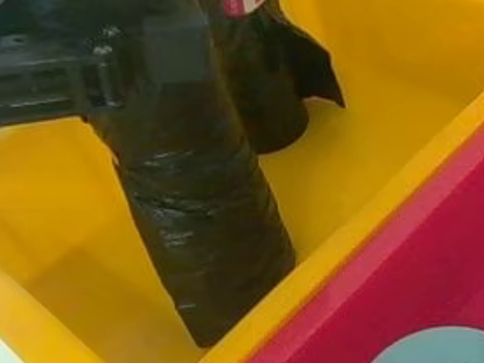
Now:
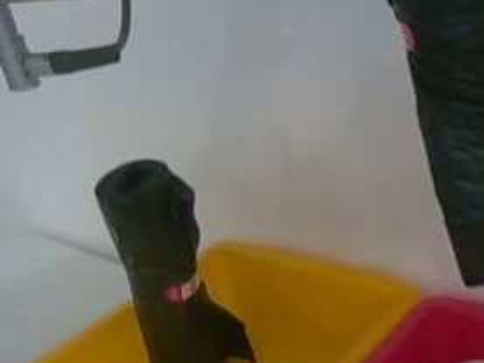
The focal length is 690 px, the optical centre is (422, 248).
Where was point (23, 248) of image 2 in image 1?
out of view
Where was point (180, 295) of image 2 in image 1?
[241, 8]
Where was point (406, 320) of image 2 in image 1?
out of view
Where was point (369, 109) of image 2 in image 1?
out of view
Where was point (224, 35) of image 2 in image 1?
out of view
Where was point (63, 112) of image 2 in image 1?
out of view
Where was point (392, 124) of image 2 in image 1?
out of view
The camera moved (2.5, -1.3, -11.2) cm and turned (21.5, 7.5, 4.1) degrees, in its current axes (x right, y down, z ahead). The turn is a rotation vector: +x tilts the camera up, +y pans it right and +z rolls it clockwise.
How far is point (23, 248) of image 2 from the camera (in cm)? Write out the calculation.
Same point in image 1: out of view, so can't triangulate
Estimated depth ≈ 67.4 cm
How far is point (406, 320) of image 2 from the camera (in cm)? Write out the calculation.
Same point in image 1: out of view, so can't triangulate
Estimated depth ≈ 40.8 cm
